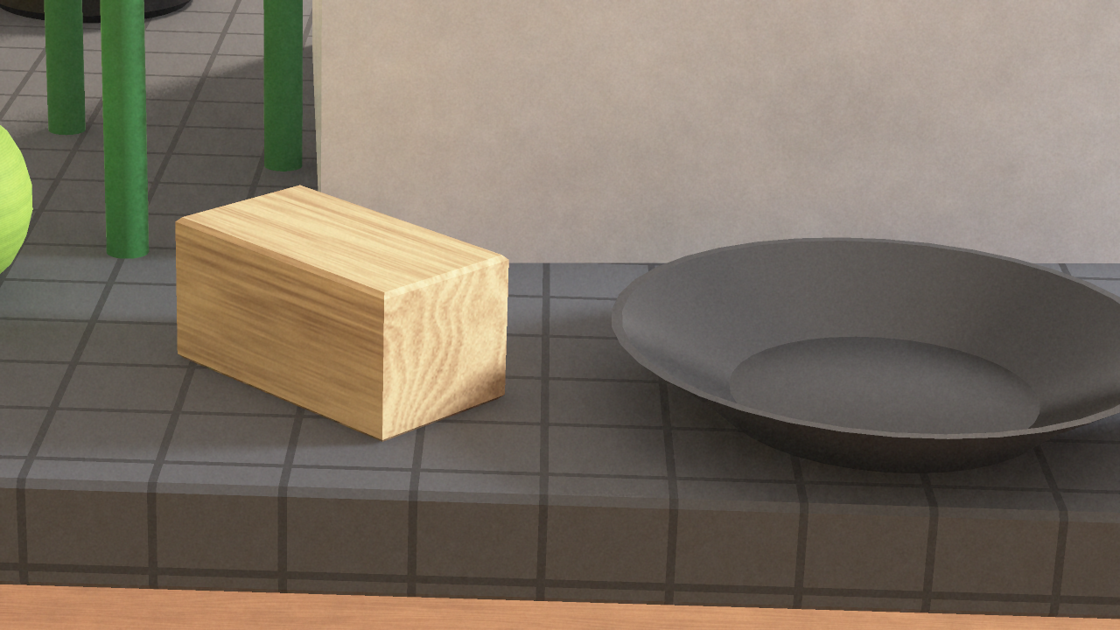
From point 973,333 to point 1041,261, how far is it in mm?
92

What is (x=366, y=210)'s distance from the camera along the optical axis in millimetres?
757

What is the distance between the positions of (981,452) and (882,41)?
0.184m

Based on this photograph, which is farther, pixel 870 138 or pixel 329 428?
pixel 870 138

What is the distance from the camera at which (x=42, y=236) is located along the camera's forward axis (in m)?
0.853

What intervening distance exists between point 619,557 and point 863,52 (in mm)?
218

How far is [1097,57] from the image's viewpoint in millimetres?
840

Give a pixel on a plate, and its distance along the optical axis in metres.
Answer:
(879, 348), 0.776 metres

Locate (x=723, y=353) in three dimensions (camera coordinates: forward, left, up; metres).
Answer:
(0.761, -0.046, -0.011)

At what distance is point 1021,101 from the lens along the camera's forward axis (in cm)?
84.3

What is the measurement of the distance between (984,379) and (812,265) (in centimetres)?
7.0

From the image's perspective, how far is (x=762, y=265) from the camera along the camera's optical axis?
2.607ft

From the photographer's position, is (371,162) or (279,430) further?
(371,162)

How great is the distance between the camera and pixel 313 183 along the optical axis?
2.998 feet

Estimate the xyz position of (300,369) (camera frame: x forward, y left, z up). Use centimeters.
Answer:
(72.4, 7.0, -1.5)

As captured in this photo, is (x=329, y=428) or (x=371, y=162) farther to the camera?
(x=371, y=162)

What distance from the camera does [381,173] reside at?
2.727 feet

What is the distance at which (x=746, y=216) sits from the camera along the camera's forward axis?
33.37 inches
